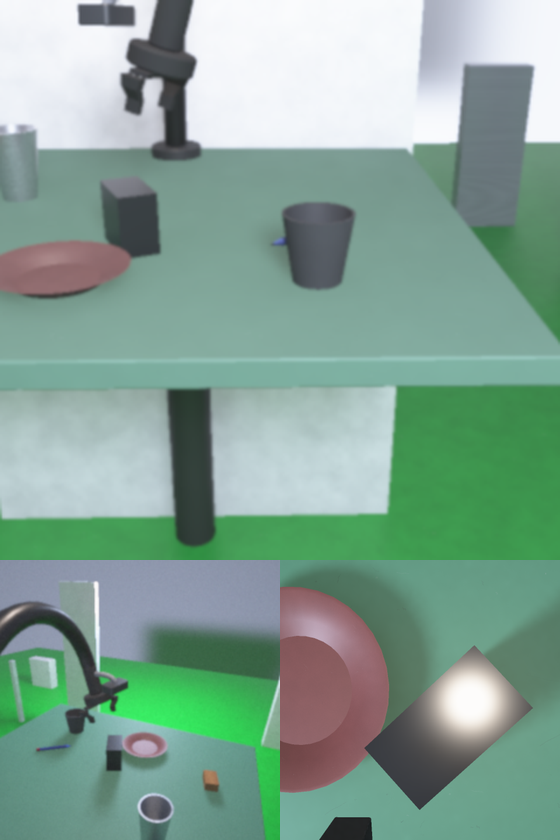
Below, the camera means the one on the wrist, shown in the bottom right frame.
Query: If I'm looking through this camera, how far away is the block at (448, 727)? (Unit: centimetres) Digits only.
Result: 17.8
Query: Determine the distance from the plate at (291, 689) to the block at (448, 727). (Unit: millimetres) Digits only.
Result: 153
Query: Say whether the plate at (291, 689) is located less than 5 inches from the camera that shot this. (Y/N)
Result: N
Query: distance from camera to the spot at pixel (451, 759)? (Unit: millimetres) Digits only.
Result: 178
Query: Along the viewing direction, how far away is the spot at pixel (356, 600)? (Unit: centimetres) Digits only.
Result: 26.5
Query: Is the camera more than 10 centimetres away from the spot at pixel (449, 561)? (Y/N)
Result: Y
